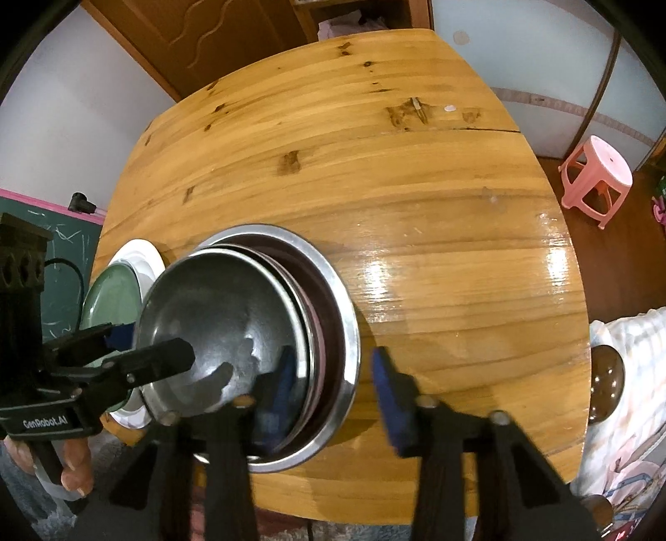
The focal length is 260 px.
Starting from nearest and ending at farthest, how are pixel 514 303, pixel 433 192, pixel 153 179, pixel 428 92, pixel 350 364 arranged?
pixel 350 364 → pixel 514 303 → pixel 433 192 → pixel 428 92 → pixel 153 179

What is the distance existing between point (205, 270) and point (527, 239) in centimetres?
21.7

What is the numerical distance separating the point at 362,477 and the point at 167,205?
35.4cm

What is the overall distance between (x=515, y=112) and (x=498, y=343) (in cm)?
100.0

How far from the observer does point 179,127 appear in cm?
32.6

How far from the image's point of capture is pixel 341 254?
0.602ft

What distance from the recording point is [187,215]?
0.801 ft

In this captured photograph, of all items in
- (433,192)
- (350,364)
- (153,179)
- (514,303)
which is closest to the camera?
(350,364)

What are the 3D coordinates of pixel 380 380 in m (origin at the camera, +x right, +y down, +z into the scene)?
(0.019, 0.038, 0.097)

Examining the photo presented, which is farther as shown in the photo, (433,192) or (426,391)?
(433,192)

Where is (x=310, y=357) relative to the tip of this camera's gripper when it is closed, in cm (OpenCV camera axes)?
(-1.1, -0.7, -2.6)

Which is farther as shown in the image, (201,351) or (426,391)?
(426,391)

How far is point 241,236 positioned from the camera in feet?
0.484

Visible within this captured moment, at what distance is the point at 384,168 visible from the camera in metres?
0.192

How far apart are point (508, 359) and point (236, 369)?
0.165m

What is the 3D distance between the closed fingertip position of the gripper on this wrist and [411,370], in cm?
5.6

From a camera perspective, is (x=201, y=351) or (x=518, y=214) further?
(x=518, y=214)

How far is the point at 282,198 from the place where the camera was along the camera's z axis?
0.692 ft

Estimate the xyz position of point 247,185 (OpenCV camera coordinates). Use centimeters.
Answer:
(-8.6, -10.0, 22.8)

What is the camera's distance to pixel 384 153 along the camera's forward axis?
0.644 feet

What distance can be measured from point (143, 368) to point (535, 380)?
9.21 inches

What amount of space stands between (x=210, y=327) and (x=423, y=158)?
0.661 feet

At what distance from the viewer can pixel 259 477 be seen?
0.156 metres

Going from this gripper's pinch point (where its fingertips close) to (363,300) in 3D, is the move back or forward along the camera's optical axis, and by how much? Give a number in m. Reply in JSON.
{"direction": "forward", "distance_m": 0.042}

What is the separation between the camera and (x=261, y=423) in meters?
0.070

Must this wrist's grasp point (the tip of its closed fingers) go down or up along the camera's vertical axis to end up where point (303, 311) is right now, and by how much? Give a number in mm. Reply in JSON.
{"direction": "up", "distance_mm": 25}

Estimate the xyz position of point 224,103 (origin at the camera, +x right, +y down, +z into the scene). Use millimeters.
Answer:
(-174, -291, 300)
